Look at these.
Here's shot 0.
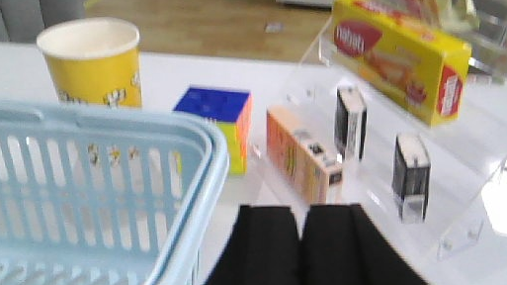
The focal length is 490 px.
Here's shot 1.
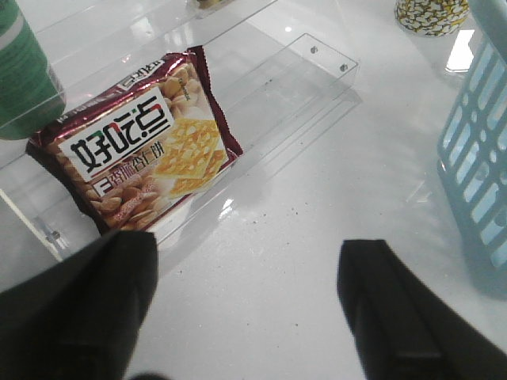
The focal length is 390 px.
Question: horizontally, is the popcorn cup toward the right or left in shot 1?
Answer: Right.

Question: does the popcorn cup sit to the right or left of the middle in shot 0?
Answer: Left.

